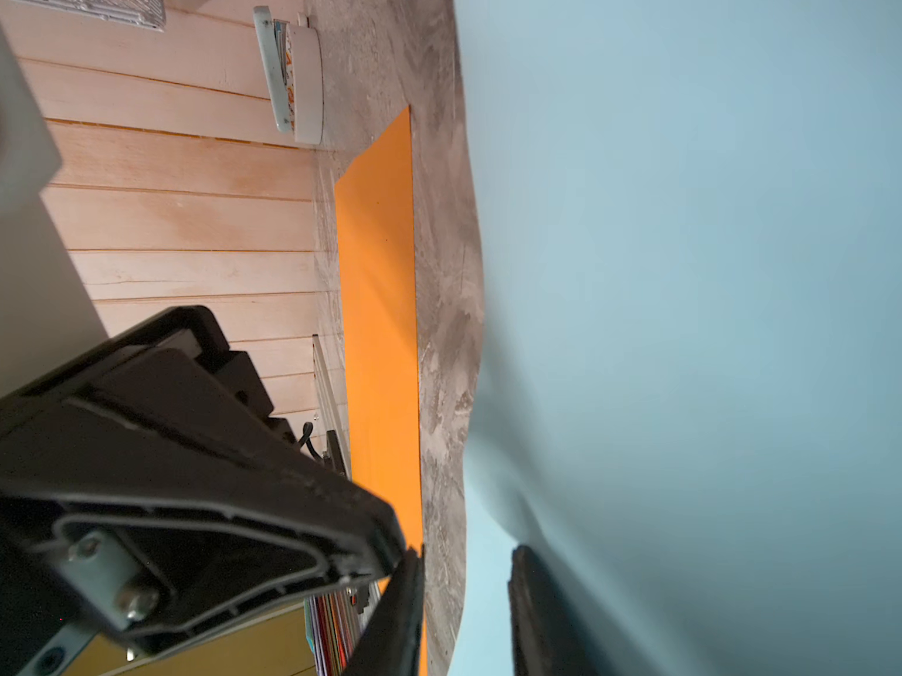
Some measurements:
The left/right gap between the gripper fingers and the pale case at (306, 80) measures 149 mm to the left.
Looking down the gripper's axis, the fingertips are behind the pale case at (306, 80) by 347 mm.
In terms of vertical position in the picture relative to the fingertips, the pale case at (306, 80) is further up.
